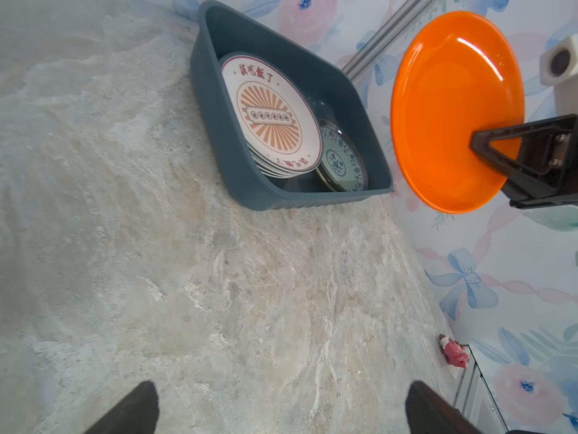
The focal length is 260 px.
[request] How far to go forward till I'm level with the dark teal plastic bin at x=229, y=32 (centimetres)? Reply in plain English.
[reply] Along where the gripper points, the separation between its tips and the dark teal plastic bin at x=229, y=32 is 36.4 cm.
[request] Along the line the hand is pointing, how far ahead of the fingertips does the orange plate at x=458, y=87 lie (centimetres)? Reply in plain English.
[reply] The along-axis distance from the fingertips to the orange plate at x=458, y=87 works out to 21.2 cm.
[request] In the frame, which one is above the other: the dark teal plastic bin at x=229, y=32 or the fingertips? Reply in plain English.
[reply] The dark teal plastic bin at x=229, y=32 appears above the fingertips in the frame.
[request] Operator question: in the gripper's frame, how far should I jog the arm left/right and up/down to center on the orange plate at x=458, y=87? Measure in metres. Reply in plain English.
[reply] To line the gripper up with the orange plate at x=458, y=87 in its own frame, it should move 0.157 m to the right and 0.096 m up.
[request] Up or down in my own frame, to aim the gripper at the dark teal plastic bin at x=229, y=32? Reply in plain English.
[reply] To aim directly at the dark teal plastic bin at x=229, y=32, the end effector must shift, in its own frame, up.
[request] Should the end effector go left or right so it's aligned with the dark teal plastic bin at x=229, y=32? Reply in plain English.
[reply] In the photo, the dark teal plastic bin at x=229, y=32 is found to the left of the gripper.
